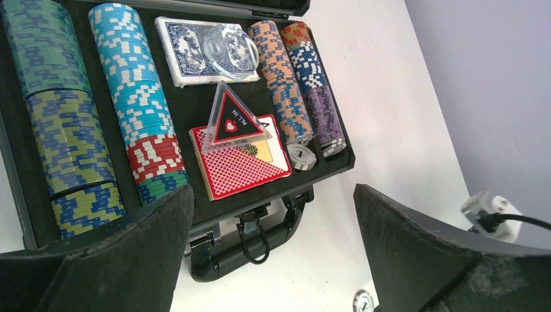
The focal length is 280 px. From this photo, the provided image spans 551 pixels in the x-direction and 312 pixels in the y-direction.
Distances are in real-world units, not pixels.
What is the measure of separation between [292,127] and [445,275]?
0.243 metres

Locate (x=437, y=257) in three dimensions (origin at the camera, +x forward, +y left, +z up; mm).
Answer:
(73, -42, -26)

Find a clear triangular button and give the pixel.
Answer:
(232, 120)

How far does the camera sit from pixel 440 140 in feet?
2.148

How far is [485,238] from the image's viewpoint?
77mm

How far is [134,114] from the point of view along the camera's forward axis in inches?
8.17

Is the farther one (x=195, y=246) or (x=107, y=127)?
(x=195, y=246)

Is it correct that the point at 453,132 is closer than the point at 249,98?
No

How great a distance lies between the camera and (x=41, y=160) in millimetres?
180

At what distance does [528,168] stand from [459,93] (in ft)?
0.753

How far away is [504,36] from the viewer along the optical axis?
0.627 meters

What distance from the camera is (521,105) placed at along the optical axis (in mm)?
620

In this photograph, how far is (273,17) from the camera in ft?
1.125

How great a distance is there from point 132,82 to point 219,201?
0.385 feet

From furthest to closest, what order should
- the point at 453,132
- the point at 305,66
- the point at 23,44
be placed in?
1. the point at 453,132
2. the point at 305,66
3. the point at 23,44

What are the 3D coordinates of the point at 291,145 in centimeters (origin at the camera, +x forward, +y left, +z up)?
(31.5, -1.6, 1.3)

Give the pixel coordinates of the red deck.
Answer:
(243, 166)

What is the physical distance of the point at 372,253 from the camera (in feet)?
0.397

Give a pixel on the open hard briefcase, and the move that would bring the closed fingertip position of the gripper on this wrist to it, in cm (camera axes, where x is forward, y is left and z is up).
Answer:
[195, 110], offset (10.3, 7.2, 6.0)

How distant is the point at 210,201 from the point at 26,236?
120 millimetres
